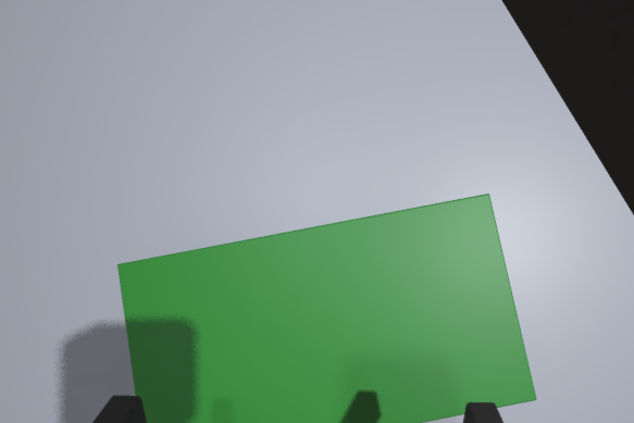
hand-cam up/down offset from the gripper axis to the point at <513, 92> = 3.2 inches up.
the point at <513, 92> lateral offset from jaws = 3.9 inches to the right.
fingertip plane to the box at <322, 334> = 2.6 inches.
